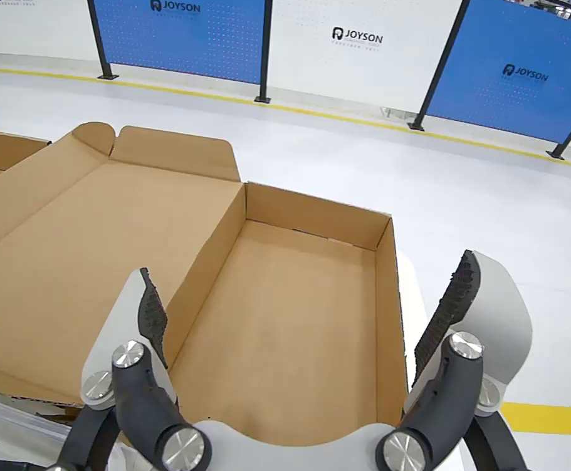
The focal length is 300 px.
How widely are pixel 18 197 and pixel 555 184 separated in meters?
2.688

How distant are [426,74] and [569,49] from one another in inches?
36.25

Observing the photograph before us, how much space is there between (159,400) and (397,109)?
7.954 feet

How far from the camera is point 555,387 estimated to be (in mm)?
899

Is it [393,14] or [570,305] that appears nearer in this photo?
[570,305]

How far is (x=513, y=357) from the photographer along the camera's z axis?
0.077 meters

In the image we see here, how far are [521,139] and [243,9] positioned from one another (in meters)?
2.252

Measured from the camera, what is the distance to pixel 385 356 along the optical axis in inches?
11.33

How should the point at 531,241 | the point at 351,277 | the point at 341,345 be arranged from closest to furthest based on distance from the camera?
the point at 341,345, the point at 351,277, the point at 531,241

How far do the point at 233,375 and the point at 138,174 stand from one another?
0.292 metres

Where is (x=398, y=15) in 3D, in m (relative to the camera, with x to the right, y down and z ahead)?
(0.673, -1.339, 1.797)

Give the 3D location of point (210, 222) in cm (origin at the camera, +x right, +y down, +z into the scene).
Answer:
(-8.7, -1.3, 35.2)

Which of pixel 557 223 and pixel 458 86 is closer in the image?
pixel 557 223

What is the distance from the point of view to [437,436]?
2.33 inches

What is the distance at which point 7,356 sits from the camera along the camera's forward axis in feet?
0.746

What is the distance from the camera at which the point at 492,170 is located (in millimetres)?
1934

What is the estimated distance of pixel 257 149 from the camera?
1807mm

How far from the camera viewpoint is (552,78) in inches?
72.23

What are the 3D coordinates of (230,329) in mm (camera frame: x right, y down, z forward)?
(-61, 101, 322)

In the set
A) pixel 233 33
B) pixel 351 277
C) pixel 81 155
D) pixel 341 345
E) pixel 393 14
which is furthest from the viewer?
pixel 233 33

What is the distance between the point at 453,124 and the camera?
2214 millimetres

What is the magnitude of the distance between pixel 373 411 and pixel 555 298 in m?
1.418

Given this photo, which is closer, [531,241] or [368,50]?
[531,241]
